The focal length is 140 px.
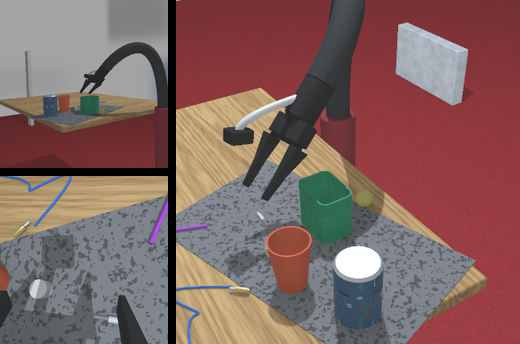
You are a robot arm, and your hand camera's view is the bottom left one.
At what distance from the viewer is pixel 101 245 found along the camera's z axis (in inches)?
7.55

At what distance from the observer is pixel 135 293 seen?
0.169 meters

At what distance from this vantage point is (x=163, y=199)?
191 mm

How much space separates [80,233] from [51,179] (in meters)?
0.111

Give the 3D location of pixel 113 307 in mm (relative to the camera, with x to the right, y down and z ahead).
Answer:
(36, 57, 170)

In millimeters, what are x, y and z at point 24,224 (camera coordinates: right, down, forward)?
(-90, -53, 215)

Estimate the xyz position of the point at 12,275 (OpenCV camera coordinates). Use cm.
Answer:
(-10.4, 2.3, 20.7)

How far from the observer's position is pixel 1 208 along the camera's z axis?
243mm

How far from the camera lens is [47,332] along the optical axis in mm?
178

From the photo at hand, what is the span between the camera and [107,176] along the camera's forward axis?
0.718 feet

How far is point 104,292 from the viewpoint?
17.7 centimetres

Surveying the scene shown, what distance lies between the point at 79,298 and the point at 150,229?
0.129 metres

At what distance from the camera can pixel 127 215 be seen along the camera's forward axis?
0.195 metres

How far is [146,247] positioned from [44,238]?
143 millimetres

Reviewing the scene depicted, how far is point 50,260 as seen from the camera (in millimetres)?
201
